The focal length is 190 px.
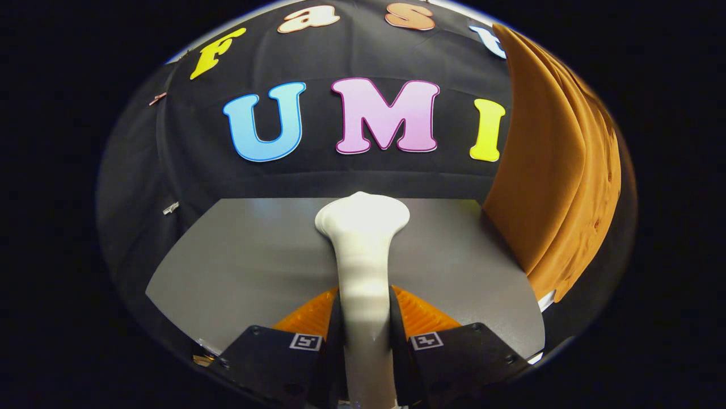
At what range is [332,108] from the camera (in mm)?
501

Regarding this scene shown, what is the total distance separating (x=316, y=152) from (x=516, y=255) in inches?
24.91

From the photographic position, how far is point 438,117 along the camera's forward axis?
0.515m

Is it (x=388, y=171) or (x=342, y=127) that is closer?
(x=342, y=127)

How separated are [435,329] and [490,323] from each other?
0.099 m

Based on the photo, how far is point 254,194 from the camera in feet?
2.179

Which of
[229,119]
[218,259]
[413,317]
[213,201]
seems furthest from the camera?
[213,201]

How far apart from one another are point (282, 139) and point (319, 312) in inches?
24.90

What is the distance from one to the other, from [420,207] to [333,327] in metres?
0.222

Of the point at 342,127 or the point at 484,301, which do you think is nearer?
the point at 484,301

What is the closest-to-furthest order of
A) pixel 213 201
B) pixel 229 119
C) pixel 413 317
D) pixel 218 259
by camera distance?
pixel 413 317
pixel 218 259
pixel 229 119
pixel 213 201

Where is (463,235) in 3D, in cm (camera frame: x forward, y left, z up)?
(21.5, -12.3, -3.4)

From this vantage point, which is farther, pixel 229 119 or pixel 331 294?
pixel 229 119

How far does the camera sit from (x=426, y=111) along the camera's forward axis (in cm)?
50.2

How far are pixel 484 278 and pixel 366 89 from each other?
0.618 m

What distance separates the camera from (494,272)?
16.4cm

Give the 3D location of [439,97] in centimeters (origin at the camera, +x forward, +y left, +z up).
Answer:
(46.7, -24.1, 43.5)

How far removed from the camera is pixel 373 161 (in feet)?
2.035

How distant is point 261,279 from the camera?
168mm

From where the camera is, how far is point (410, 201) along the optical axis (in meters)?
0.281

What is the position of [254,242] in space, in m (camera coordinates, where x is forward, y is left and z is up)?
(0.210, 0.147, -0.046)

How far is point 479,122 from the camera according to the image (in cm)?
51.7

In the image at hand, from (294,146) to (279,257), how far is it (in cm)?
51.7
